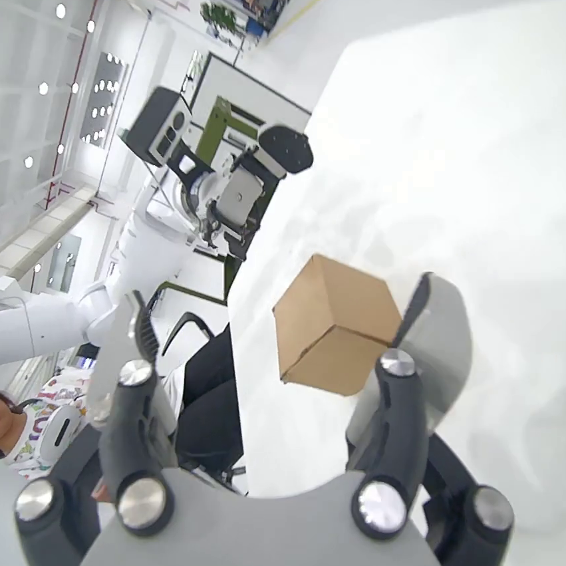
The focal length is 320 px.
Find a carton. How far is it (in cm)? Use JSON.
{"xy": [336, 328], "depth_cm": 22.3}
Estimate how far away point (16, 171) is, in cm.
477.9
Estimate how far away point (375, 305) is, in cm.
26.3
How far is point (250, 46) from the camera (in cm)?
408.4
